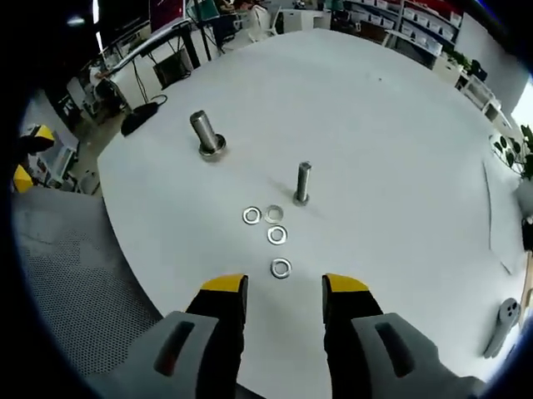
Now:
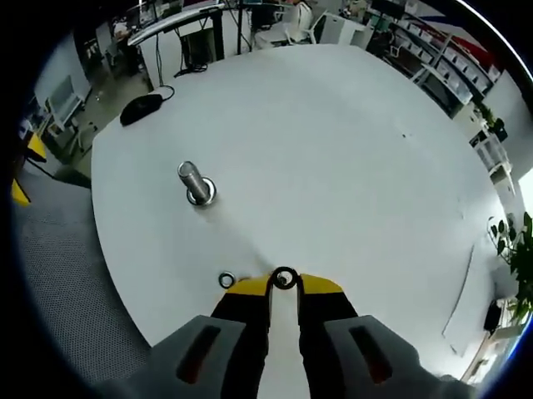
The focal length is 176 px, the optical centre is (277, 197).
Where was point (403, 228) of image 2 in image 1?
[409, 146]
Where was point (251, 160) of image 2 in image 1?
[251, 119]
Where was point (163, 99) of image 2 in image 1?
[158, 104]
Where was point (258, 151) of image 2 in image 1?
[256, 112]
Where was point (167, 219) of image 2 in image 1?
[182, 186]
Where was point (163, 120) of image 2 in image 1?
[163, 120]
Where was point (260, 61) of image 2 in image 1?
[237, 57]
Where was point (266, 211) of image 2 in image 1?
[276, 151]
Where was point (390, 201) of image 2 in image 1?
[387, 127]
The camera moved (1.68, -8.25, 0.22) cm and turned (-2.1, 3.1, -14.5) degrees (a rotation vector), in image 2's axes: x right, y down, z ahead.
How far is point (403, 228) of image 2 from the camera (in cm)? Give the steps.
In image 1: (409, 146)
Lens distortion: too large to triangulate
Depth ≈ 21.6 cm
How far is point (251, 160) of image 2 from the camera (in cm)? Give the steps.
In image 1: (251, 119)
Lens distortion: too large to triangulate
Depth ≈ 23.7 cm
